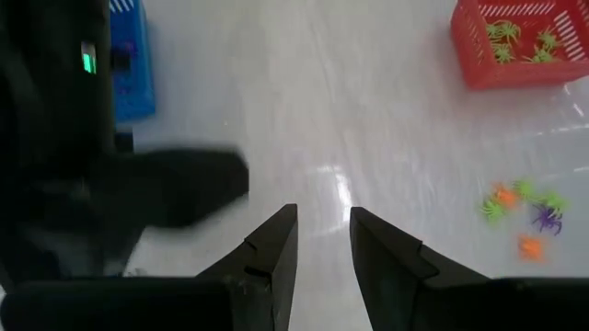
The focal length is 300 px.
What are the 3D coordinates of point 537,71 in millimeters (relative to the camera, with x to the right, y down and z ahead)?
(234, -94, 291)

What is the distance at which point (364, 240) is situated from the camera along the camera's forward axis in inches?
3.38

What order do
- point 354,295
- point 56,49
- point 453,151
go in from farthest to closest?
point 453,151
point 354,295
point 56,49

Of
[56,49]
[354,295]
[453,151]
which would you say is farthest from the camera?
[453,151]

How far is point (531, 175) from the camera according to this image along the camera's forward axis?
0.299 m

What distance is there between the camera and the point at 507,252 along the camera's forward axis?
0.273 meters

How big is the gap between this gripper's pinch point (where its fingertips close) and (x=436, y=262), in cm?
4.8

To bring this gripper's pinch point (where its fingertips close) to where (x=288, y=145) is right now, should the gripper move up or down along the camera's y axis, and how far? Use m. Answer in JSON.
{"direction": "up", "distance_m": 0.038}

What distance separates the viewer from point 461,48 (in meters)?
0.329

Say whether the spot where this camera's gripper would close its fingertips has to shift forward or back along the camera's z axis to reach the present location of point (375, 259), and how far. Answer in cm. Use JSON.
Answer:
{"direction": "back", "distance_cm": 3.1}

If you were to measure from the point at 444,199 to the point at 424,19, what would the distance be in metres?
0.218

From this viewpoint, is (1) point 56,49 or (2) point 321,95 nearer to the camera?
(1) point 56,49

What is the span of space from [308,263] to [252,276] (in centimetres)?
21.1

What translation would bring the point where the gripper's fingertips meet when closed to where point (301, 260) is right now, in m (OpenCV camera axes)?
(-0.010, 0.064, 0.150)

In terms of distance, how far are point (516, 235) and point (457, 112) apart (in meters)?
0.134

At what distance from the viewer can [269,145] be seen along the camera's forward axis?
292 mm

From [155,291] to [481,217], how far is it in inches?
12.34

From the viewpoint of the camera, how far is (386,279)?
7.2 cm

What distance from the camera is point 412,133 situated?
0.306 meters

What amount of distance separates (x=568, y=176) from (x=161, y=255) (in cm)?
40.1

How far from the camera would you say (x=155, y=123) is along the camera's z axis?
0.962ft

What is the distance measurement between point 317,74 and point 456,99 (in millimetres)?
153

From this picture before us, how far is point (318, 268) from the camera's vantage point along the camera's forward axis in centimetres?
25.8

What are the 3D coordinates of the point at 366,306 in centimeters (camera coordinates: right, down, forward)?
(1.9, 4.1, 8.7)

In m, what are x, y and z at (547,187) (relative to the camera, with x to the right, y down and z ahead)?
(0.247, 0.021, 0.296)

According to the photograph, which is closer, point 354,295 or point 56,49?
point 56,49

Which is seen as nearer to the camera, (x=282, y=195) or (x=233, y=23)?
(x=282, y=195)
